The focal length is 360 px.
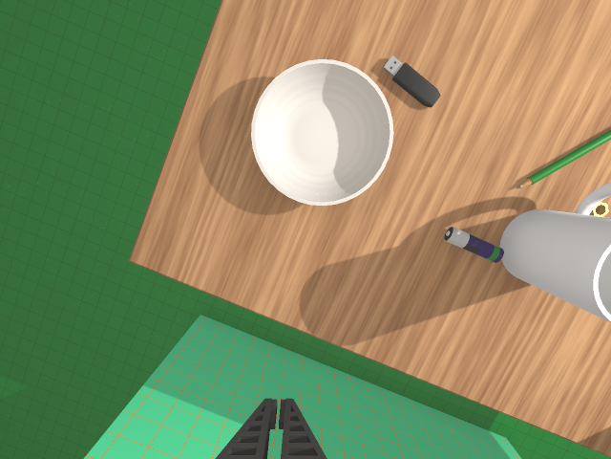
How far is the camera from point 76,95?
92.3cm

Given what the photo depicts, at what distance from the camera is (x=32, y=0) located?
35.15 inches

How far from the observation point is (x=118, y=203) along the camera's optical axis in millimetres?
961

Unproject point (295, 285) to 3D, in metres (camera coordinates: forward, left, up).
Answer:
(0.334, 0.009, -0.052)

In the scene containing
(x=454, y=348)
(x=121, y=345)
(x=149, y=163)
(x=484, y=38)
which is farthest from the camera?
(x=121, y=345)

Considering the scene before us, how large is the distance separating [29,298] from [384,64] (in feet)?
3.762

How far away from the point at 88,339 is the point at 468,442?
107.8cm

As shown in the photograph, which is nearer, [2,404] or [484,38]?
[484,38]

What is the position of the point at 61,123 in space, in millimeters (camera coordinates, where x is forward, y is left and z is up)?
(934, 640, 277)

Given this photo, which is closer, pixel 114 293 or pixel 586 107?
pixel 586 107

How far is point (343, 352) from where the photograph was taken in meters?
1.012

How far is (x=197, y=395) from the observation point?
69.0cm

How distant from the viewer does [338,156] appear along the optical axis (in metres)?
0.313

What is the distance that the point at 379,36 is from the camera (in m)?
0.303

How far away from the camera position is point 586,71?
30.4 cm

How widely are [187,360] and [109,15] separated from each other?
86.5 centimetres

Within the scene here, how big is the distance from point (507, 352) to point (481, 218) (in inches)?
5.23
